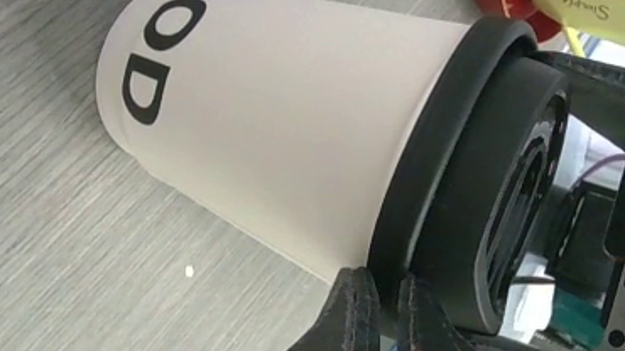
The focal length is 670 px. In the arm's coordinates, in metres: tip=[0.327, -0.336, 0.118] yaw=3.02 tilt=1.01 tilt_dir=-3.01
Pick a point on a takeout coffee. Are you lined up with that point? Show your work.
Takeout coffee: pixel (279, 135)
Going straight down, the gripper lands at: (282, 233)
Error right in the picture ~ 0.005 m
Error up in the picture ~ 0.025 m
Picture right, in the arm's axes = (cos(yaw), sin(yaw)) = (cos(3.02), sin(3.02)) = (-0.993, 0.121)
Picture up, in the arm's axes = (-sin(yaw), cos(yaw)) = (-0.121, -0.993)
Move = error right * picture right + error up * picture up = 0.005 * (-0.993, 0.121) + 0.025 * (-0.121, -0.993) = (-0.008, -0.024) m
New position = tip + move = (0.327, -0.336) + (-0.008, -0.024) = (0.319, -0.360) m
Distance to move = sqrt((-0.008)**2 + (-0.024)**2) = 0.025 m
Lined up (within 0.02 m)? 0.025 >= 0.02, so no
